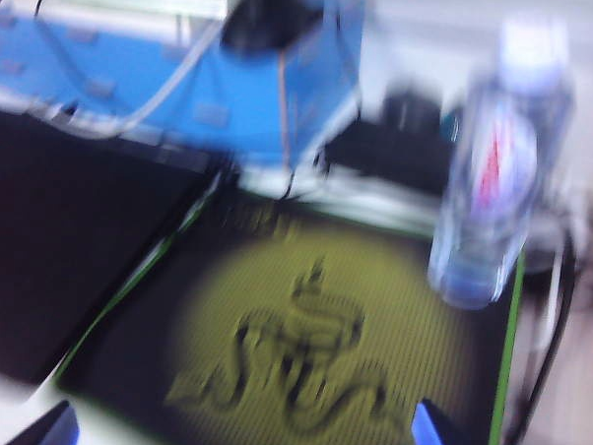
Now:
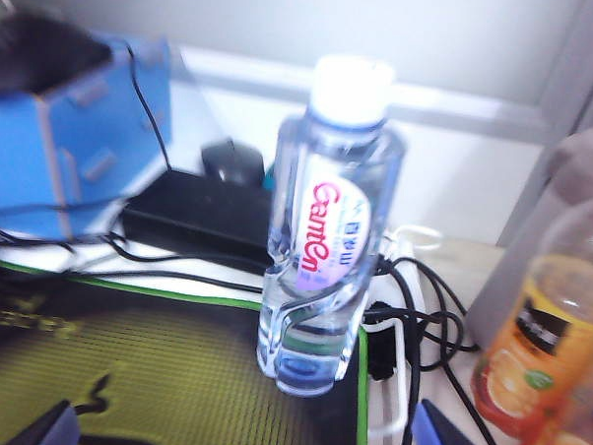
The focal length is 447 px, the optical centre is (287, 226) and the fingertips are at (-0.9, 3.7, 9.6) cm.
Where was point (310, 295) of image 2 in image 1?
[478, 231]
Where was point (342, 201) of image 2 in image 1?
[515, 155]
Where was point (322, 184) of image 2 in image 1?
[499, 138]
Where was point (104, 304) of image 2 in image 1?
[313, 224]
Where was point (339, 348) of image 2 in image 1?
[496, 276]
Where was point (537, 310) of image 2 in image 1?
out of view
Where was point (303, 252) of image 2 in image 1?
[478, 195]
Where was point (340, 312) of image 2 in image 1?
[500, 246]
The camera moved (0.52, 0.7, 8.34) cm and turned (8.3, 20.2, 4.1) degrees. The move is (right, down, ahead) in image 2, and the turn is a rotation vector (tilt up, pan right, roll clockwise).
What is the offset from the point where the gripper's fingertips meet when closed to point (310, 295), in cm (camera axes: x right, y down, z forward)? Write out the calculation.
In image 1: (478, 231)
Lens distortion: small
Without the rotation = (478, 231) rotated by (-8.3, -20.2, -4.1) degrees = (313, 287)
Shift in y = 287 − 295 = -8 px, too small to triangulate
Depth by eye ≈ 21.5 cm
Right of the camera = (x − centre x) × depth ÷ focal length = (310 − 287) × 21.5 ÷ 447 = 1.1 cm
Down from the camera = (y − centre y) × depth ÷ focal length = (295 − 226) × 21.5 ÷ 447 = 3.3 cm
Offset = (right, down, depth) − fingertips = (1.1, 3.3, 21.5) − (-0.9, 3.7, 9.6) = (2.0, -0.4, 11.9) cm
Between the fingers? no
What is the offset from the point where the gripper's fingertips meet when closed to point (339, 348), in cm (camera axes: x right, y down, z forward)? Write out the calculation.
In image 1: (496, 276)
Lens distortion: small
Without the rotation = (496, 276) rotated by (-8.3, -20.2, -4.1) degrees = (333, 327)
Shift in y = 327 − 348 = -21 px
Pixels from centre = 327 − 226 = 101 px
Depth = (focal length × move down − pixels from centre × move ahead) ÷ shift = (447 × 0.7 − 101 × 8.34) ÷ (-21) = (312.9 − 842.34) ÷ (-21) = -529.44 ÷ (-21) = 25.2 cm
Right of the camera = (x − centre x) × depth ÷ focal length = (339 − 287) × 25.2 ÷ 447 = 2.9 cm
Down from the camera = (y − centre y) × depth ÷ focal length = (348 − 226) × 25.2 ÷ 447 = 6.9 cm
Offset = (right, down, depth) − fingertips = (2.9, 6.9, 25.2) − (-0.9, 3.7, 9.6) = (3.8, 3.2, 15.6) cm
Between the fingers? no
